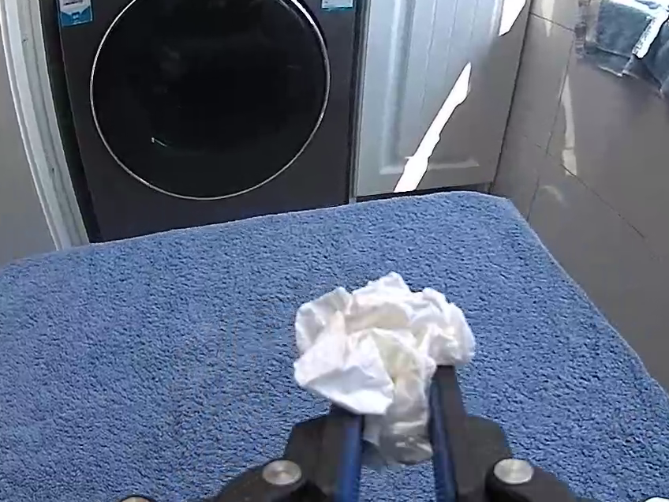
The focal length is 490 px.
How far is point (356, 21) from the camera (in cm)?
90.8
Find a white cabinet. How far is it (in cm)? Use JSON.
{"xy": [445, 37], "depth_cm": 101.2}
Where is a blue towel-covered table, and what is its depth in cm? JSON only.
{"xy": [129, 353], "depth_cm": 33.3}
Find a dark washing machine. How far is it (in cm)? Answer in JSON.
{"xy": [208, 69], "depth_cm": 82.6}
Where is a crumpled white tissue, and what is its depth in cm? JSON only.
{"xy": [382, 345], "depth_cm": 11.6}
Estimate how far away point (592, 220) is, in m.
0.99
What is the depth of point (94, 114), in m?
0.79
